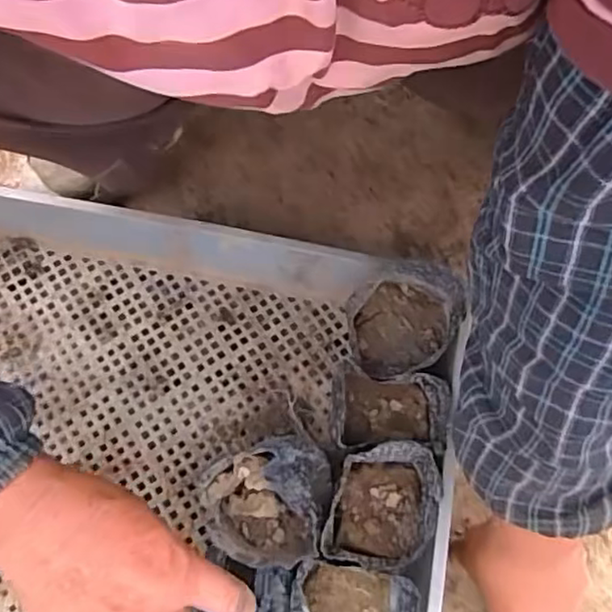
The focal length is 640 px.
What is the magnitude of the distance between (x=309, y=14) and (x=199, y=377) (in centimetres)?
31.6

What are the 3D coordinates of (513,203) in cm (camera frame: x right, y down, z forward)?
(7.3, -3.6, 22.5)

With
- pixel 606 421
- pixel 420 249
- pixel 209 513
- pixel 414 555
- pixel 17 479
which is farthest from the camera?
pixel 420 249

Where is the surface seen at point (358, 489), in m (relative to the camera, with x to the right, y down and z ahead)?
(0.035, 0.121, 0.423)

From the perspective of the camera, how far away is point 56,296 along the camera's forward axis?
50.5 cm

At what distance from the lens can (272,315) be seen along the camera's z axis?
1.662 ft

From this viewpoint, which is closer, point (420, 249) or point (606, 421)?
point (606, 421)

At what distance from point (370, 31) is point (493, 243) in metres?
0.096

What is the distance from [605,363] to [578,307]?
0.085 feet

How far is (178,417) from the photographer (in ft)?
1.561

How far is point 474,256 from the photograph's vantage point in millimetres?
296

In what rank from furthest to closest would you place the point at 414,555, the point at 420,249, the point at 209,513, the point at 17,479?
the point at 420,249, the point at 209,513, the point at 414,555, the point at 17,479

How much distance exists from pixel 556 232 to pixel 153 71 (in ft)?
0.513

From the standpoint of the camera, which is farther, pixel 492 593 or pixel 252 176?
pixel 252 176

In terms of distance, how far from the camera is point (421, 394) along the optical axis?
0.440 meters

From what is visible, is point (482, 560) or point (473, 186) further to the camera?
point (473, 186)

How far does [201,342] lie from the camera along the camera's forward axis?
495mm

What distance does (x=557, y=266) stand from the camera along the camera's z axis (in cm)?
23.7

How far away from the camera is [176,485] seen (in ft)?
1.512

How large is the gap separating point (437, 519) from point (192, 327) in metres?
0.228

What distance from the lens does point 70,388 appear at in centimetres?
48.1

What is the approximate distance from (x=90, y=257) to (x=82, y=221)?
0.031m

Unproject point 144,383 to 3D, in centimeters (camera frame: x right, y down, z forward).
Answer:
(-12.1, 5.8, 48.4)
